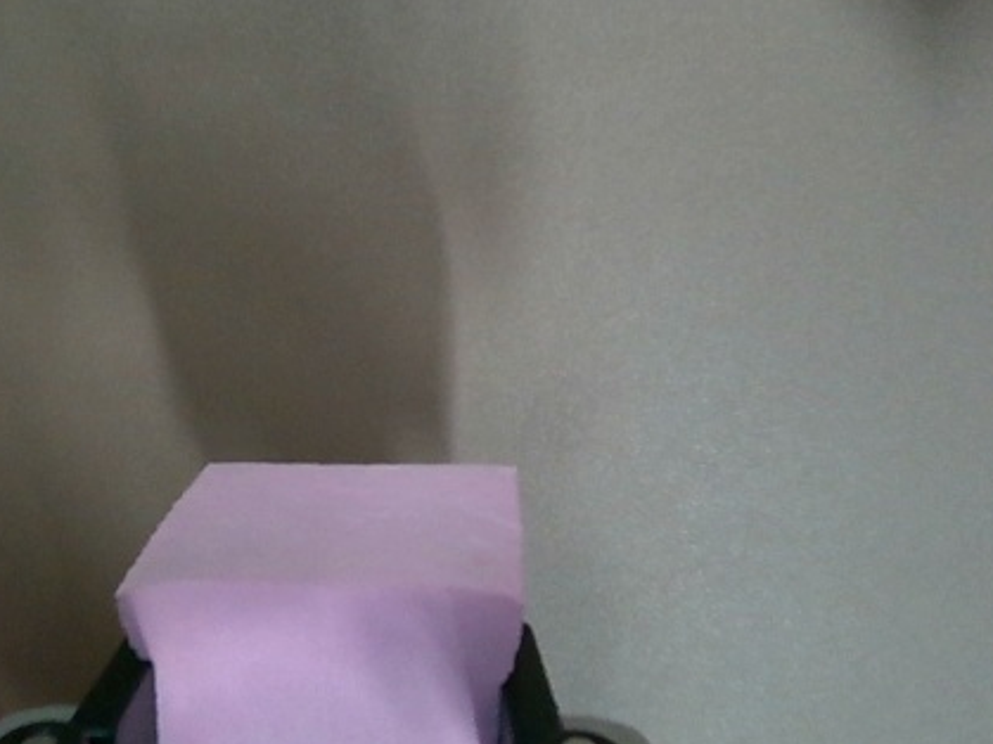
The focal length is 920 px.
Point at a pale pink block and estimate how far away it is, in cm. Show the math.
Position in the image: (323, 612)
Endpoints: (157, 685), (498, 685)
Apparent size = 498 - 157 = 341 px
Actual size ~ 5.2 cm
Depth = focal length * actual size / apparent size = 920 * 5.2 / 341 = 14.0 cm
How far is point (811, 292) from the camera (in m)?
0.22
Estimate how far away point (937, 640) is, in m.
0.25
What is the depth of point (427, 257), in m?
0.23
